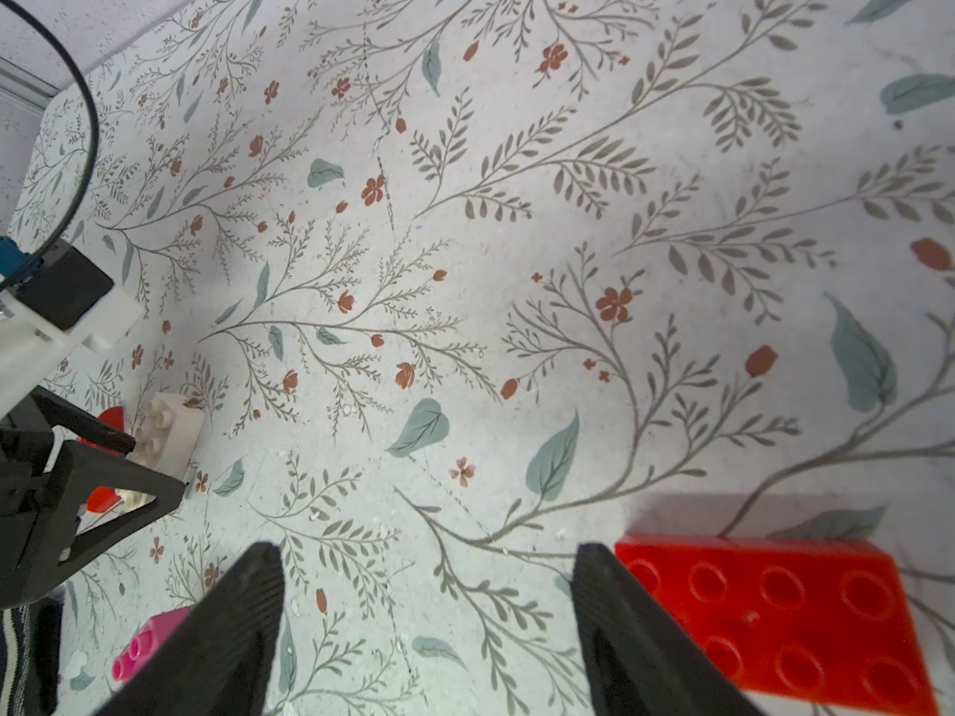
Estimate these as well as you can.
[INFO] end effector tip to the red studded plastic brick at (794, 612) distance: 9.4 cm
